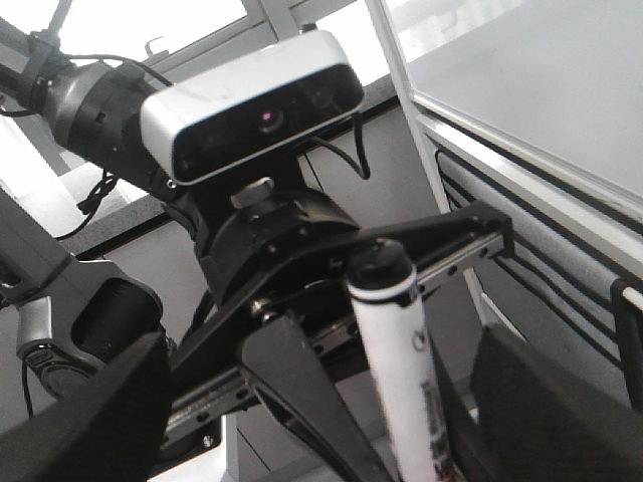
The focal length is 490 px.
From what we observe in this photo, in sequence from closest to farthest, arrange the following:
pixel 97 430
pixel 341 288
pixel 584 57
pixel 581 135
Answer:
pixel 97 430, pixel 341 288, pixel 584 57, pixel 581 135

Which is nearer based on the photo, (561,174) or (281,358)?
(281,358)

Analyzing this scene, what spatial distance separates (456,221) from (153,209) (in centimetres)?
67.8

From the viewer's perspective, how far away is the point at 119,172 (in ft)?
0.941

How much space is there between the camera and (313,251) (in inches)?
6.55

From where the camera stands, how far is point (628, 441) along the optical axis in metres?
0.068

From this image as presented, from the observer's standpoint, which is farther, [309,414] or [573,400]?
[309,414]

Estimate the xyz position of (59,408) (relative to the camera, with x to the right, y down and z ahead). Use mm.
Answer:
(-43, 29, 81)

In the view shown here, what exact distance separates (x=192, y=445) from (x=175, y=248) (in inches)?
17.97

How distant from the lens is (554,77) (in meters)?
0.348

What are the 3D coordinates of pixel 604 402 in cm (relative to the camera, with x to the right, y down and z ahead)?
(4.5, 2.8, 8.0)

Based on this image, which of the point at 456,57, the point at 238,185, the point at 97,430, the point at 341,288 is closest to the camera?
the point at 97,430

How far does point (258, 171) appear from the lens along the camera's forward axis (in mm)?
206

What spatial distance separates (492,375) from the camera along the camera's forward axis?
3.89 inches

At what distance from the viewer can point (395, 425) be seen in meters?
0.116

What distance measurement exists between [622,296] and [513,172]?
0.510 ft

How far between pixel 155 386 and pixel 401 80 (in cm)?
67.5

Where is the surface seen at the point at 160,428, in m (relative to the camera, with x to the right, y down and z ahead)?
(-0.033, 0.039, 0.099)

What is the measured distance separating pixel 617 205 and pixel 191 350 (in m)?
0.303

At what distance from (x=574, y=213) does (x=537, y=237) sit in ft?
0.326

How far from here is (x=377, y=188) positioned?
85.2cm

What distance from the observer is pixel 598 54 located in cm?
29.2

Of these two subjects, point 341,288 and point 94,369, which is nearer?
point 341,288
